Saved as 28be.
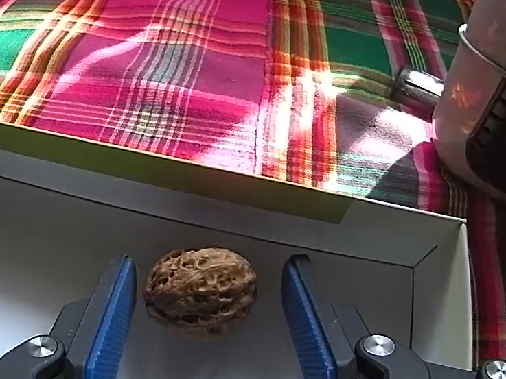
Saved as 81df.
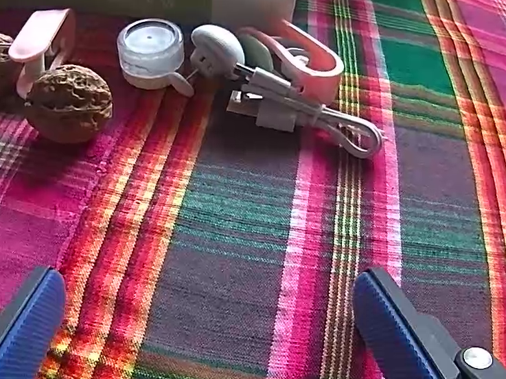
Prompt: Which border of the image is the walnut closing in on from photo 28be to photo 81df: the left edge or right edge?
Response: left edge

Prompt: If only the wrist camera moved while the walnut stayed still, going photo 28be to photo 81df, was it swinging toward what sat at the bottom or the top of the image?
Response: the bottom

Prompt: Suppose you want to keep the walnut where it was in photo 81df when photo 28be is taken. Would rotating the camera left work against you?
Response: yes

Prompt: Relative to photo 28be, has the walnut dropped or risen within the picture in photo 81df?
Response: risen

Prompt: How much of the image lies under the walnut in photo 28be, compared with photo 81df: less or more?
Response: less

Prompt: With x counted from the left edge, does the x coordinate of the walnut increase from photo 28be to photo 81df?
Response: no

